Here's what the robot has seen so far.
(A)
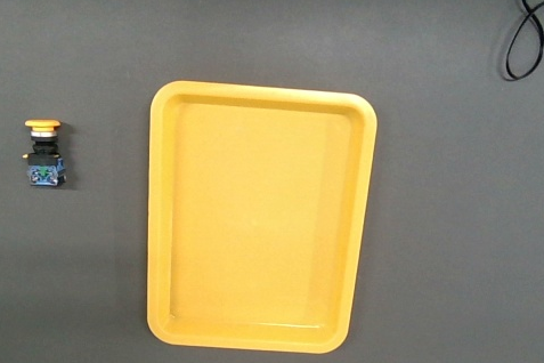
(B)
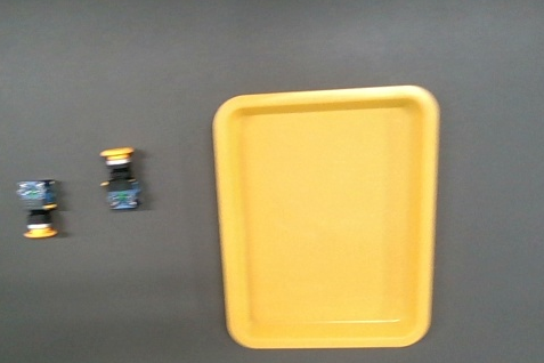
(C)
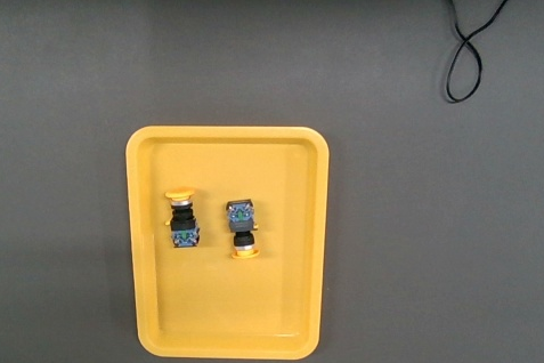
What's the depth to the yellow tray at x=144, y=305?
Seen from the camera, the yellow tray at x=144, y=305 lies at a depth of 645 mm.

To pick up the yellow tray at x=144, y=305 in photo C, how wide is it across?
In reality, the yellow tray at x=144, y=305 in photo C is 268 mm wide.

